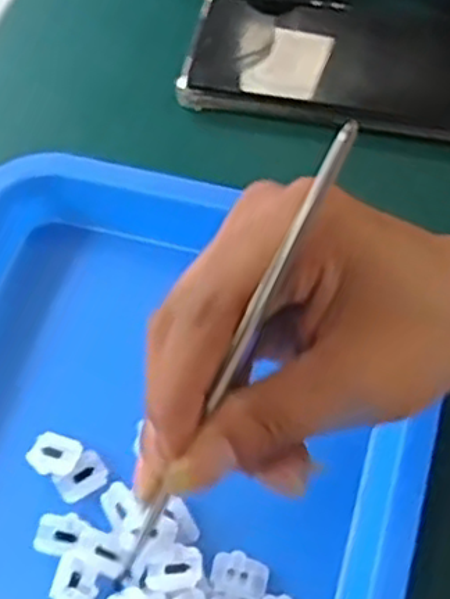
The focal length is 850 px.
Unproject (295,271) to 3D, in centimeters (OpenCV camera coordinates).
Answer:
(1.7, -0.7, 21.5)

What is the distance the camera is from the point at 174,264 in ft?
1.339

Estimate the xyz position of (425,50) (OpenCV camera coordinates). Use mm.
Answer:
(105, -131, 459)

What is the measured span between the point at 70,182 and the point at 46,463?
0.435 ft

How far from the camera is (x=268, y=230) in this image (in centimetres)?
21.6

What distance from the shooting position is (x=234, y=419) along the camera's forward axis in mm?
214

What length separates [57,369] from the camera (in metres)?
0.425

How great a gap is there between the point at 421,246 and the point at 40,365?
0.237 meters

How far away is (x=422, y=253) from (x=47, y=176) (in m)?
0.210

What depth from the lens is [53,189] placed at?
15.66 inches

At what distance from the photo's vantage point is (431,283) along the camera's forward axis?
9.38 inches

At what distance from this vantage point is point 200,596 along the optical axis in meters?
0.314

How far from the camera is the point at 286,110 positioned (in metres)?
0.441

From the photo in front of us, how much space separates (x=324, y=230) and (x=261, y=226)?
0.016 metres

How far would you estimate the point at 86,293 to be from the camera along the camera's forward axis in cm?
42.2

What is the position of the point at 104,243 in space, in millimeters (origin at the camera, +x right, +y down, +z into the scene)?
(-59, -27, 411)

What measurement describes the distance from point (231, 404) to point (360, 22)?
31.0 cm
